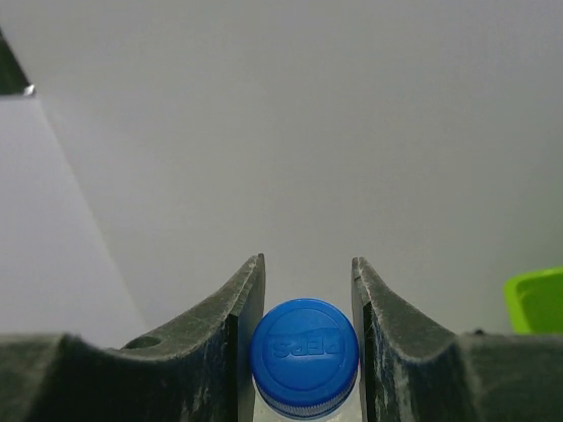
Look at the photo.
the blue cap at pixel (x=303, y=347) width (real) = 2.9 centimetres
